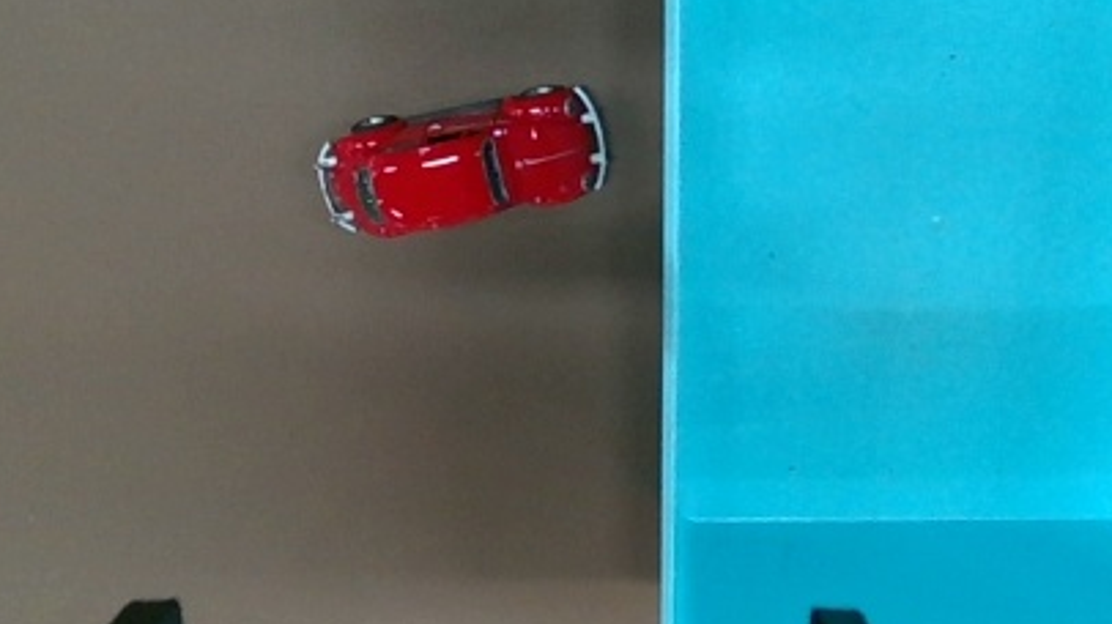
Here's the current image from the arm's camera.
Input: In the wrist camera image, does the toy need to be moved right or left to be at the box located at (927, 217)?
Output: right
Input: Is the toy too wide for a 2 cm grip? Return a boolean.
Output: true
